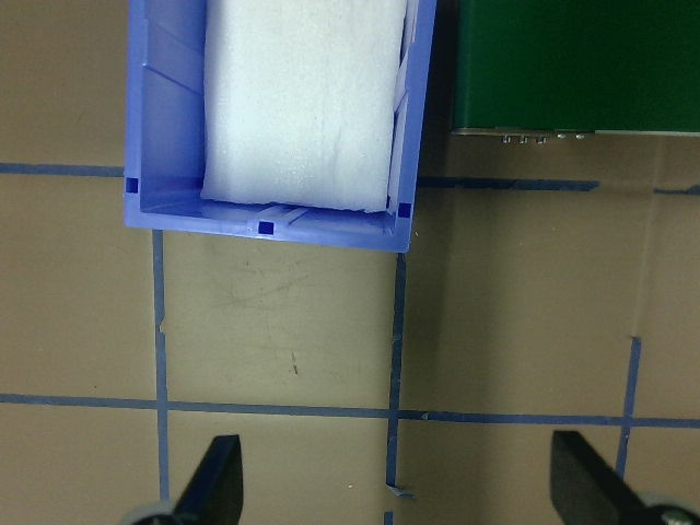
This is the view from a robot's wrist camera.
1. What distance is the point at (228,208) from the camera at?
approximately 433 mm
2. Could you tell me how far apart the point at (48,146) and the point at (114,338) really are?
approximately 198 mm
3. Is the point at (114,338) farther from the camera than the point at (255,22)?
yes
4. how far away is the point at (303,183) from the point at (255,22)
approximately 141 mm
5. The point at (303,183) closer than 200 mm to the lens?
no
6. How far is it from the point at (322,358) over to the point at (228,208)?
approximately 182 mm
7. Camera-to-point at (48,146) range?
approximately 485 mm
8. I'd like the distance from the camera to the point at (322,358).
approximately 516 mm
